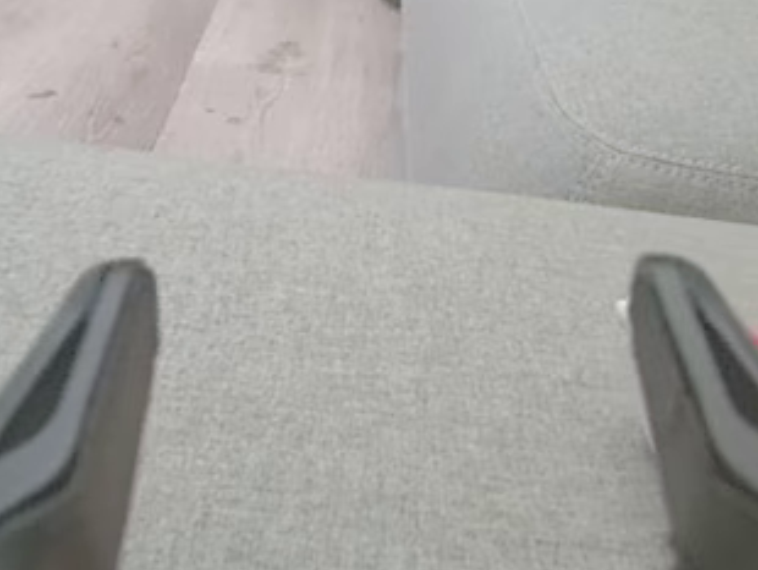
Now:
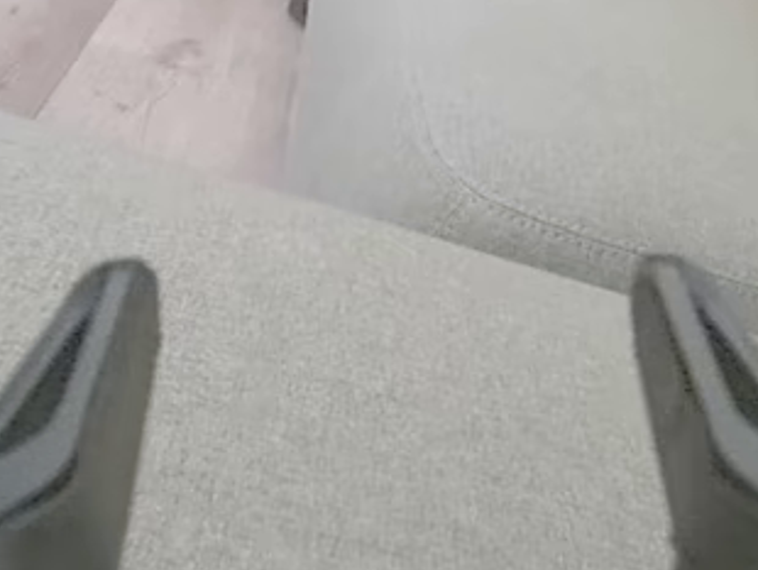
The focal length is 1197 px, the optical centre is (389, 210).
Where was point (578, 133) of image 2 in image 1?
[708, 68]
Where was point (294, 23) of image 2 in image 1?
[389, 6]
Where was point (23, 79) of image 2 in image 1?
[135, 109]
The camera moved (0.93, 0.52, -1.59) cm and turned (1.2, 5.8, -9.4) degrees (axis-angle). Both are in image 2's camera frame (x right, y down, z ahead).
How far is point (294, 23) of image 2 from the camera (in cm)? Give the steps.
Match in image 1: (389, 6)
Lens distortion: small
Without the rotation = (389, 6) rotated by (-1.2, -5.8, 9.4) degrees = (300, 24)
Disparity in x = 300 - 294 = 6 px, too small to triangulate
Depth by eye ≈ 188.1 cm
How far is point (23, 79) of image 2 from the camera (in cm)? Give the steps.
Match in image 1: (135, 109)
Lens distortion: small
Without the rotation = (135, 109) rotated by (-1.2, -5.8, 9.4) degrees = (25, 81)
Disparity in x = 25 - 23 = 2 px, too small to triangulate
Depth by eye ≈ 135.3 cm
